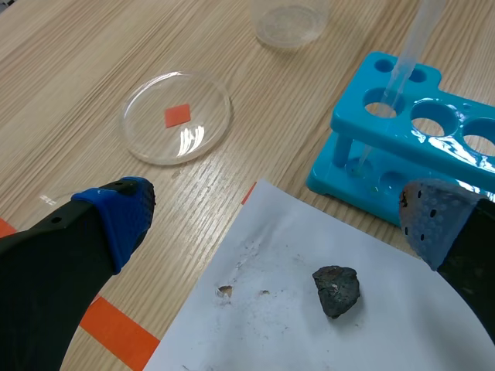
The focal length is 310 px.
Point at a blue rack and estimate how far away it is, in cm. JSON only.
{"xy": [418, 147], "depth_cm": 12.7}
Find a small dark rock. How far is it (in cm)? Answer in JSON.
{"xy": [336, 290], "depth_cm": 15.8}
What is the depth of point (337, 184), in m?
0.188
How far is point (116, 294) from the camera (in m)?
0.190
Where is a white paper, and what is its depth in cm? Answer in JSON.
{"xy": [309, 331], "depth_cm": 16.6}
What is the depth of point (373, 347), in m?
0.159
